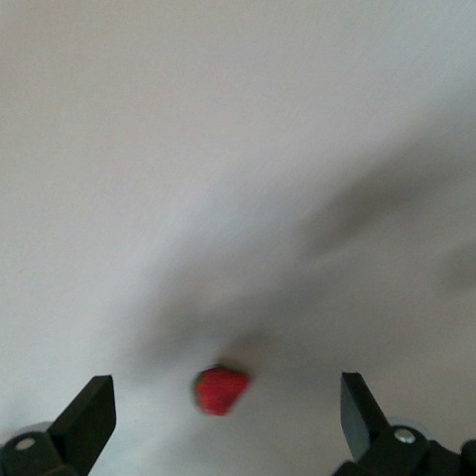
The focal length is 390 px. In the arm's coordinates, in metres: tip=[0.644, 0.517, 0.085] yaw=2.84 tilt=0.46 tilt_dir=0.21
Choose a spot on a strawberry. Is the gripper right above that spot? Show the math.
Strawberry: at (220, 391)
Spot straight below the gripper: (287, 296)
Gap right in the picture: about -0.043 m
Gap up in the picture: about -0.076 m
Picture right, in the arm's axes = (cos(yaw), sin(yaw)) = (cos(2.84), sin(2.84)) = (-0.955, 0.297)
Picture up, in the arm's axes = (-sin(yaw), cos(yaw)) = (-0.297, -0.955)
Move = gap right * picture right + gap up * picture up = -0.043 * (-0.955, 0.297) + (-0.076) * (-0.297, -0.955) = (0.064, 0.060) m
Goal = tip + move = (0.644, 0.517) + (0.064, 0.060) = (0.708, 0.577) m
Distance to move = sqrt(0.064^2 + 0.060^2) = 0.088 m
Lined up (within 0.02 m)? 0.088 >= 0.02, so no
